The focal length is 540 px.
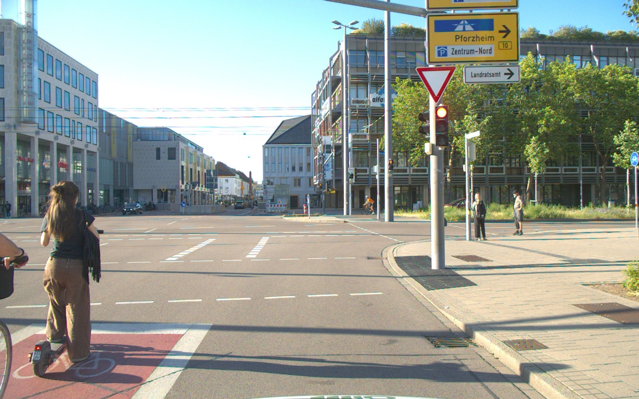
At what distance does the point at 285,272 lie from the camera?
1085 centimetres

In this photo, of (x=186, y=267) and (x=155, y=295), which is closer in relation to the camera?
(x=155, y=295)

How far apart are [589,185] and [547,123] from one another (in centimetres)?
1869

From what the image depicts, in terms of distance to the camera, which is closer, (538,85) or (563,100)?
(563,100)

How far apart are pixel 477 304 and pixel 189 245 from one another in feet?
38.0

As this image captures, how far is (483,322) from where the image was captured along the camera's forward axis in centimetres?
635

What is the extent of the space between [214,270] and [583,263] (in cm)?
773

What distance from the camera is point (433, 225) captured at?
26.5 m

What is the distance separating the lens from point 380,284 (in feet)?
30.9

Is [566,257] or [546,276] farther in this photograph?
[566,257]

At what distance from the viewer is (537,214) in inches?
1184

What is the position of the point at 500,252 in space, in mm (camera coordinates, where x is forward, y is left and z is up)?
(13984, -4571, -1399)

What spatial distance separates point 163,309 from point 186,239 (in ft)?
39.8

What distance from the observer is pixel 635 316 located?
6395 mm

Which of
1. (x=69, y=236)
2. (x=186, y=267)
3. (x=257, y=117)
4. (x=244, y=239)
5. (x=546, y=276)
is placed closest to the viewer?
(x=69, y=236)

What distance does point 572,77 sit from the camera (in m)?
55.2

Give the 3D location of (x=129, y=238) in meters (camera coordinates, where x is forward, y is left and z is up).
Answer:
(19.54, 7.09, -1.45)

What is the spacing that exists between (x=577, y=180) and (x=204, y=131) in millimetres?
52506

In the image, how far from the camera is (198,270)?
10.9 m

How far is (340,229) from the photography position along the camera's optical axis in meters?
23.9

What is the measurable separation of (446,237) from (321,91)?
5947 cm

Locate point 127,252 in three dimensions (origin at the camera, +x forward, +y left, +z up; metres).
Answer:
(14.44, 5.29, -1.45)

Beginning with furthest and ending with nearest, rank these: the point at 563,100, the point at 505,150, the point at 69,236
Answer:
the point at 505,150, the point at 563,100, the point at 69,236
